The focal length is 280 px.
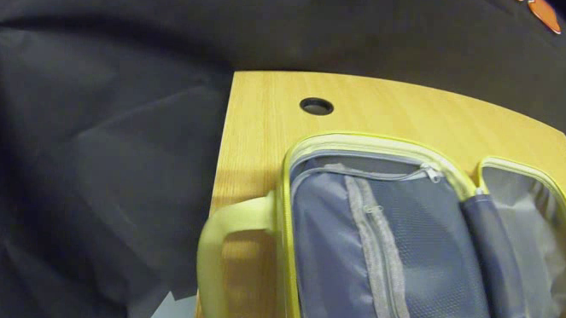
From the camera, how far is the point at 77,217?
1.651 ft

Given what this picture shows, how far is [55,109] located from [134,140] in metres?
0.187

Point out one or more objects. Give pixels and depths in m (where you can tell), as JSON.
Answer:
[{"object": "fabric strap", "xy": [494, 256]}, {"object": "wooden table", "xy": [270, 102], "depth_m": 0.379}, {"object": "mesh zip pocket", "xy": [399, 272]}]

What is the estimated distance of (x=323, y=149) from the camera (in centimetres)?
25.2

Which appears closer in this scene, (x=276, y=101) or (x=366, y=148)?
(x=366, y=148)

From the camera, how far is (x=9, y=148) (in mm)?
337

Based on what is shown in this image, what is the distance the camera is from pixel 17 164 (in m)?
0.360

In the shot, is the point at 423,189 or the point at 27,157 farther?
the point at 27,157

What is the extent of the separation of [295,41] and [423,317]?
1.599 feet

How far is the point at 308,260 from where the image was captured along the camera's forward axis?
0.186 metres

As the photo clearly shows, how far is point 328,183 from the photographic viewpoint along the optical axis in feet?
0.792

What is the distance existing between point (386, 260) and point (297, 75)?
1.250ft

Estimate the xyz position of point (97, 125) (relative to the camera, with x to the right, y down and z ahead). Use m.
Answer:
(-0.358, -0.093, 0.452)

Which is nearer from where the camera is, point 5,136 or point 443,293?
point 443,293

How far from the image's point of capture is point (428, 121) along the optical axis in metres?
0.371

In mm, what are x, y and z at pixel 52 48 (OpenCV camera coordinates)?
(-387, -264, 327)

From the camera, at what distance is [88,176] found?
48.5cm

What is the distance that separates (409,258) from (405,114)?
0.845 ft
